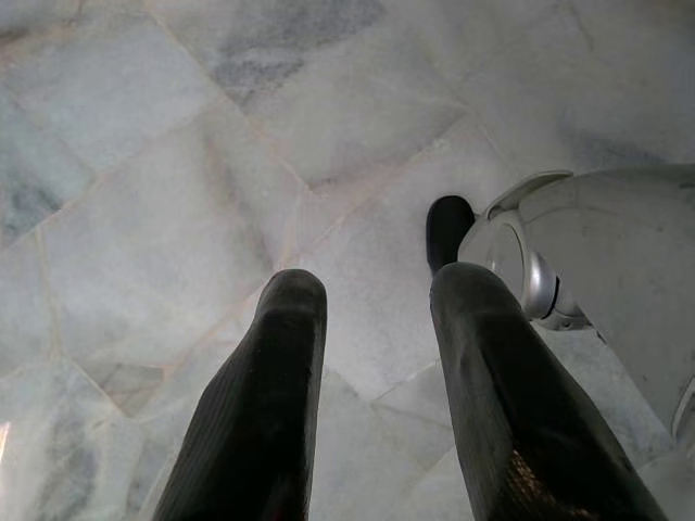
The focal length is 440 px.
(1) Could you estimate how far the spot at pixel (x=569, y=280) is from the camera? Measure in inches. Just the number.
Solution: 8.4
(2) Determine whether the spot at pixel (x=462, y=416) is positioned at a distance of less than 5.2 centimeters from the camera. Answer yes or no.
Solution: No
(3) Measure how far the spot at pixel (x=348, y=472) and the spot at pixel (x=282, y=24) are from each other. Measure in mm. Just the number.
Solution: 670
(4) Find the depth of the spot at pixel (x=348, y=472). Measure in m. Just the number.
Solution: 0.674
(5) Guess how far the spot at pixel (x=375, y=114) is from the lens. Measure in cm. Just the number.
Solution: 62.7
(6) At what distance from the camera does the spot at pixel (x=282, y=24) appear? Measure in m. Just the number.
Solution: 0.625
